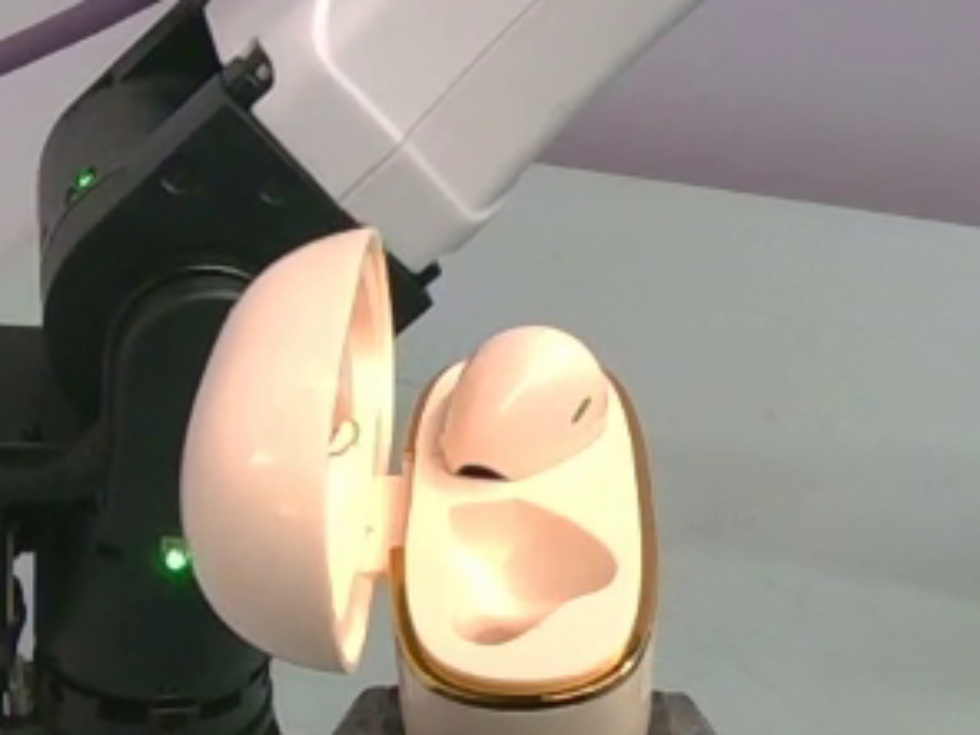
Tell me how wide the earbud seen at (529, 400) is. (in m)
0.015
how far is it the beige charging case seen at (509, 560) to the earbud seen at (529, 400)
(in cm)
1.7
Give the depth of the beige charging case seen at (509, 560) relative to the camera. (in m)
0.122
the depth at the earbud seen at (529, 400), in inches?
5.1
